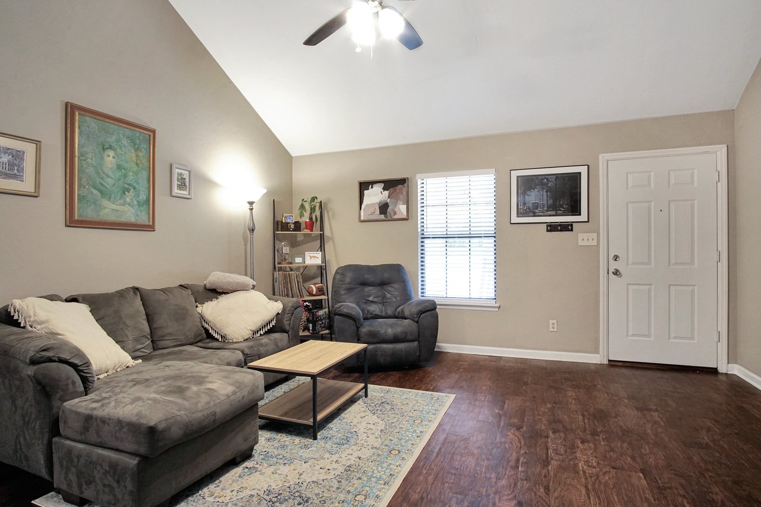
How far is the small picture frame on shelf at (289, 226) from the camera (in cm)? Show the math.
Edges: (276, 225), (302, 226)
Real size ≈ 30.2 cm
Apparent size = √((302 - 276)² + (226 - 225)²) = 26 px
Focal length ≈ 410 px
Depth = focal length × real size / apparent size = 410 × 30.2 / 26 = 476.2 cm
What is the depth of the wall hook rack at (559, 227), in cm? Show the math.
Edges: (546, 227), (573, 226)
Real size ≈ 27.1 cm
Apparent size = √((573 - 546)² + (227 - 226)²) = 27 px
Depth = focal length × real size / apparent size = 410 × 27.1 / 27 = 411.5 cm
